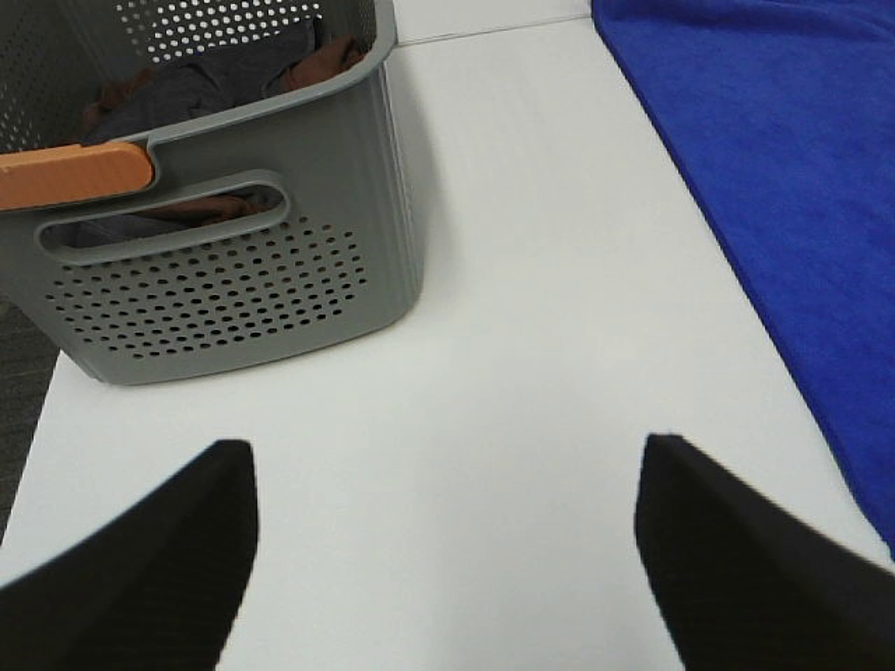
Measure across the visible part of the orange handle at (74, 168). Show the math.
True size: about 2.5 cm
Edges: (71, 146), (79, 201)
Size in pixels = sqrt((79 - 71)^2 + (201 - 146)^2) = 56 px
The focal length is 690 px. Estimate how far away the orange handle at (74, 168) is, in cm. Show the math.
Distance from the camera = focal length * true size / size in pixels = 690 * 2.5 / 56 = 30.8 cm
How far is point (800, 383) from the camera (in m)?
0.409
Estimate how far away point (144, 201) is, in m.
0.322
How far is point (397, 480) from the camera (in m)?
0.394
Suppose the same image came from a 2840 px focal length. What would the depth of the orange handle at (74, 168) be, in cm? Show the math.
Distance from the camera = focal length * true size / size in pixels = 2840 * 2.5 / 56 = 126.8 cm
